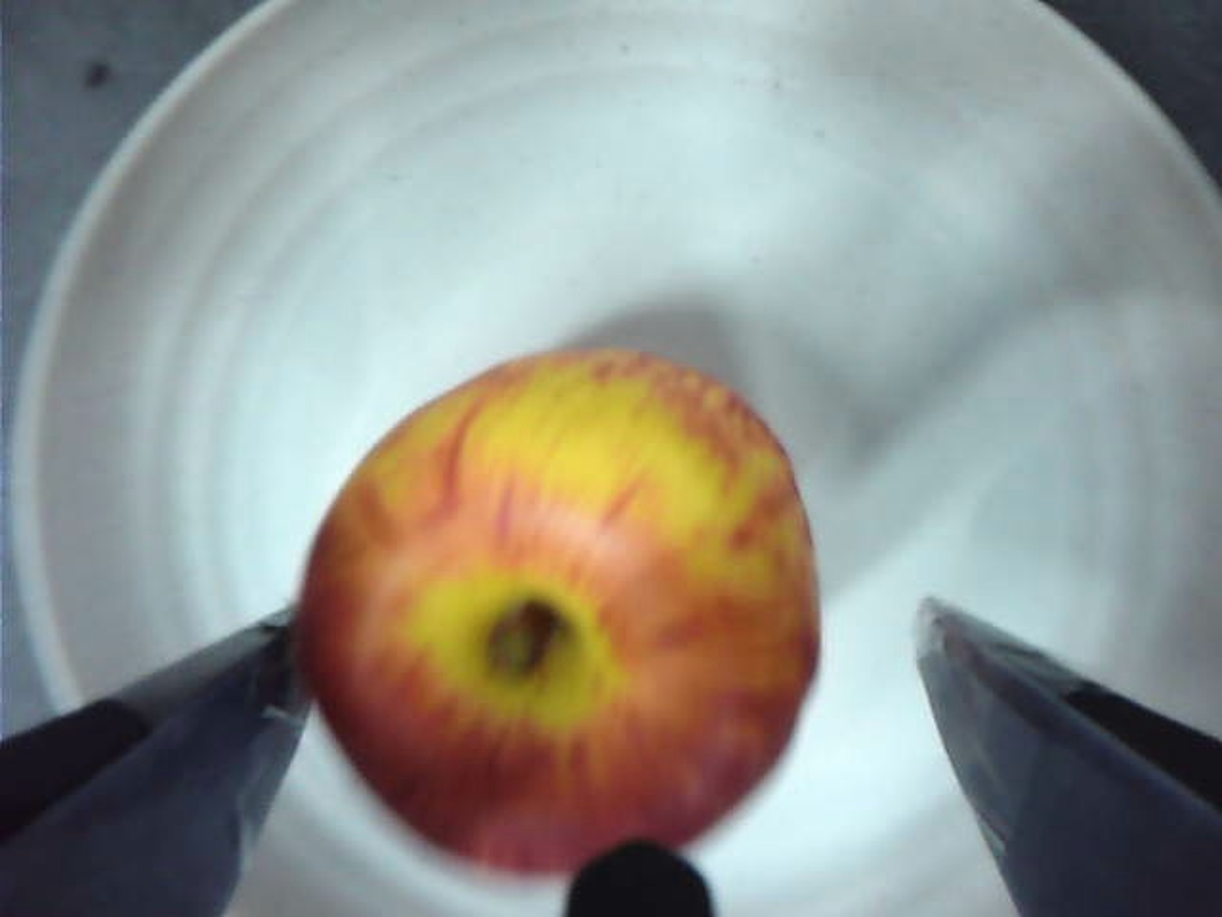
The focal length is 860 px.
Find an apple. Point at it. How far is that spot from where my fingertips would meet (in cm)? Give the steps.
Where the fingertips would meet: at (625, 622), depth ≈ 13.4 cm
Apple: at (560, 719), depth ≈ 9.7 cm
Forward = object depth - fingertip depth = 9.7 - 13.4 = -3.7 cm
Right of the fingertips ≈ -0.7 cm
Down from the fingertips ≈ 0.4 cm
Distance = √(forward² + right² + down²) = √((-3.7)² + (-0.7)² + 0.4²) = 3.8 cm
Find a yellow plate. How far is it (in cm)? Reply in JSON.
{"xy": [170, 306], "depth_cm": 14.1}
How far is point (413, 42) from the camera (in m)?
0.133
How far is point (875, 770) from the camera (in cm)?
16.4
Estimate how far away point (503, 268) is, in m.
0.149
